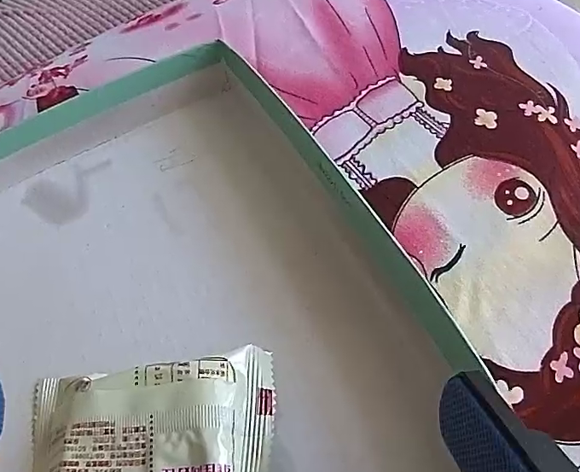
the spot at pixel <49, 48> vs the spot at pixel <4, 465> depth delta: 19.5 cm
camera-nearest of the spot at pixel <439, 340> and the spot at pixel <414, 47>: The spot at pixel <439, 340>
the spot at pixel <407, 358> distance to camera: 16.5 cm
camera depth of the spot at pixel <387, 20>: 29.4 cm
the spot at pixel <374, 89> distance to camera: 25.6 cm
